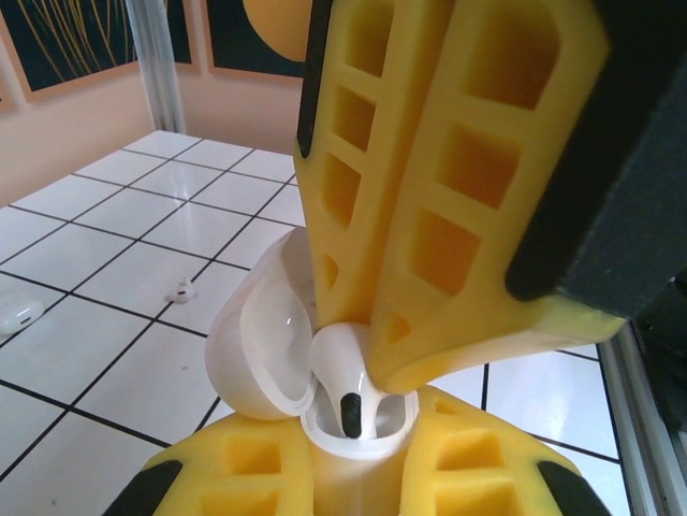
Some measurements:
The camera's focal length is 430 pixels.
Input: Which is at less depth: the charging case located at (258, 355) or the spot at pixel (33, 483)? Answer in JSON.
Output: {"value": "charging case located at (258, 355)"}
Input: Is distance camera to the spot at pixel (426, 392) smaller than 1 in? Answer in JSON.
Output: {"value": false}
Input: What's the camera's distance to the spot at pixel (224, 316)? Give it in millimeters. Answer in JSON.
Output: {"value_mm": 72}
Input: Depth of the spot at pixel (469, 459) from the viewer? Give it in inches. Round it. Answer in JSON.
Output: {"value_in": 3}
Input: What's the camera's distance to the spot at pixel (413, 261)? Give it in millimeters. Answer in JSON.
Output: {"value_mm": 61}
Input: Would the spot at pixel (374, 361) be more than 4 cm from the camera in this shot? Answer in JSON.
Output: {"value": true}
